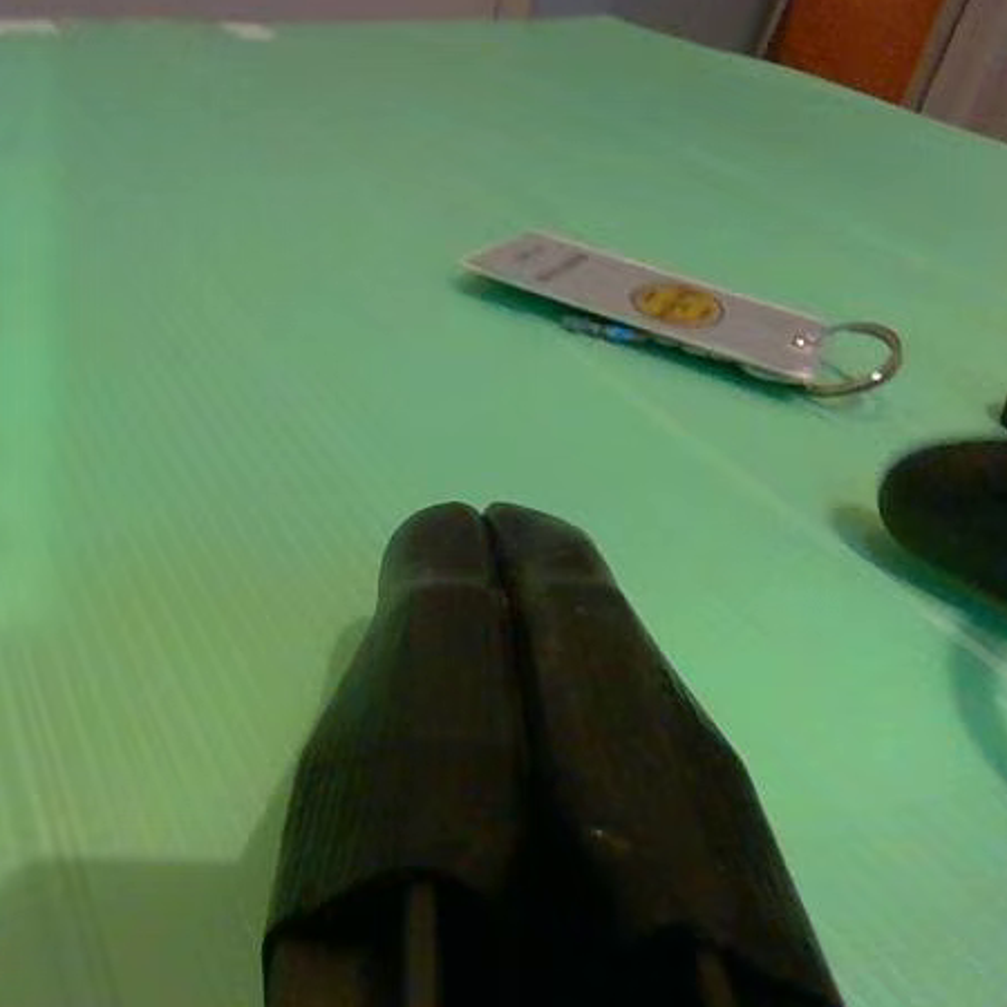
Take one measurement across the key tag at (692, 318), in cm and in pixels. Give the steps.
Real size ≈ 10.6 cm
Edges: (468, 257), (895, 373)
Apparent size = sqrt((895 - 468)^2 + (373 - 257)^2) = 442 px
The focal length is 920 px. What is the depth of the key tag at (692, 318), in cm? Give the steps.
Distance = focal length * real size / apparent size = 920 * 10.6 / 442 = 22.1 cm
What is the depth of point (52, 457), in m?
0.161
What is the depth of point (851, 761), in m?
0.124
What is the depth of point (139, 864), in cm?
10.1
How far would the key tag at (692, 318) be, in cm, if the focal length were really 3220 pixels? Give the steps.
Distance = focal length * real size / apparent size = 3220 * 10.6 / 442 = 77.2 cm
